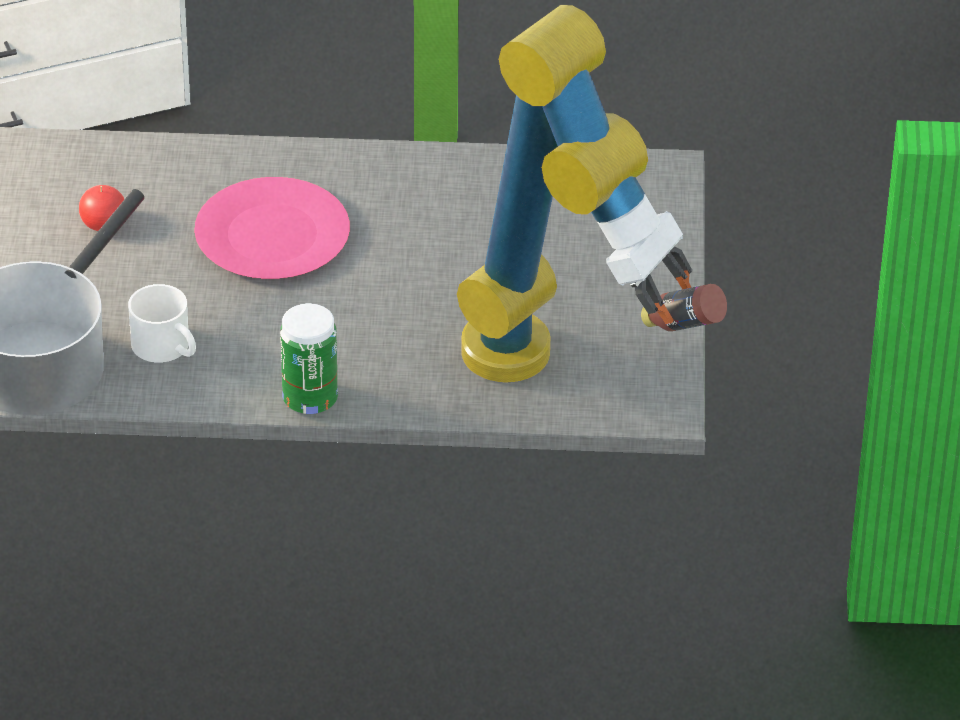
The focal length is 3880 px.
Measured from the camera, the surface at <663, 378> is 18.2ft away.
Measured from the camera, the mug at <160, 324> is 18.0ft away.
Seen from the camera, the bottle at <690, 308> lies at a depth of 17.0ft.
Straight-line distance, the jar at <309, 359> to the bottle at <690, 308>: 1.8ft.
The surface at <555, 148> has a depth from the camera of 17.2ft.
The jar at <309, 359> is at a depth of 17.7ft.
